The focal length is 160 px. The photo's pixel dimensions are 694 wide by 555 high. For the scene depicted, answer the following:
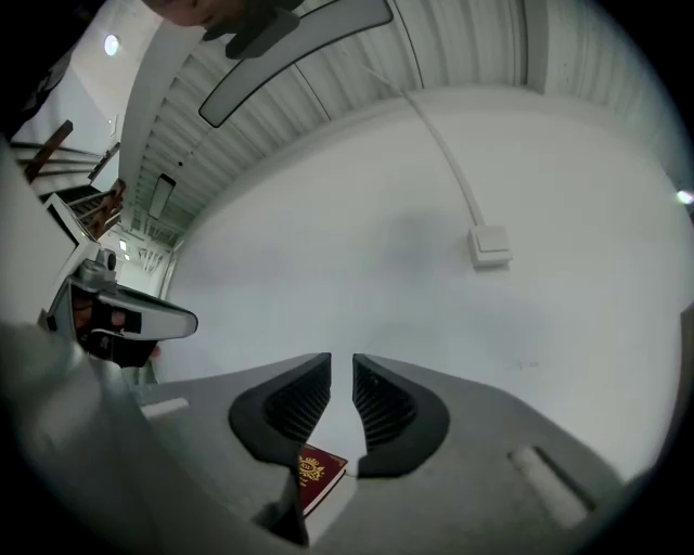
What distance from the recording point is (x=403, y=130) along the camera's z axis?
0.561m

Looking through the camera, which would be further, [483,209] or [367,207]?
[367,207]

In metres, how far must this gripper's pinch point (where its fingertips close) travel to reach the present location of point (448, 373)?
0.316

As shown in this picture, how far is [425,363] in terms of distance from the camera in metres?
0.298

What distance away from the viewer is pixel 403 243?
0.407 m

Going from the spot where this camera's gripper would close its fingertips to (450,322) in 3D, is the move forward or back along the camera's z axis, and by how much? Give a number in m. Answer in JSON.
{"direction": "forward", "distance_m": 0.197}

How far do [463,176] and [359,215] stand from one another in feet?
1.144

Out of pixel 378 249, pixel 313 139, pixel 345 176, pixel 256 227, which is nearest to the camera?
pixel 378 249

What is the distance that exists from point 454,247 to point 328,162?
2.235 feet

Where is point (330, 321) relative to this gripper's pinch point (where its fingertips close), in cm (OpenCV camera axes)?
(-3.0, 7.7, 32.1)

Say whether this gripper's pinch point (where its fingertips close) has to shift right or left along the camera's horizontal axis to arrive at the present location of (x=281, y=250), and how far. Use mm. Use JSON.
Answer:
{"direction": "left", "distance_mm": 239}

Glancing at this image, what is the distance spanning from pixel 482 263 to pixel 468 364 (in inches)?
8.42

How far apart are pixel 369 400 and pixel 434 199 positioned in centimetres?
49.2

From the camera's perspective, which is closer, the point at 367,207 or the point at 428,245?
the point at 428,245

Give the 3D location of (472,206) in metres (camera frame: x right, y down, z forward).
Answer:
(0.338, -0.176, 0.347)

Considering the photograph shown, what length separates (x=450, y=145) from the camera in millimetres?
434

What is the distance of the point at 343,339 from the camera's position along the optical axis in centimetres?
39.5

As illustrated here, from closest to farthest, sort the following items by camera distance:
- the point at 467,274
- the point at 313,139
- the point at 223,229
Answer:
the point at 467,274
the point at 313,139
the point at 223,229

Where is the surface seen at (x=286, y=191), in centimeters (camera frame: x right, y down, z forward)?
(-29.3, -42.0, 76.1)

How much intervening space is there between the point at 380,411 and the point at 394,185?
1.844 ft

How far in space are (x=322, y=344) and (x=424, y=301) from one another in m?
0.279

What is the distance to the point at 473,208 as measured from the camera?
1.130 ft

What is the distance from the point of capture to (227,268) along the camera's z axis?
78.8cm

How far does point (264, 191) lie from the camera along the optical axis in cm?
90.0

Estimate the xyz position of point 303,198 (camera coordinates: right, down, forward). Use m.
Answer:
(-0.180, -0.326, 0.670)

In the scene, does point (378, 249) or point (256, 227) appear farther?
point (256, 227)

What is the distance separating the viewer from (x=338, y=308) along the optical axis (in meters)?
0.429
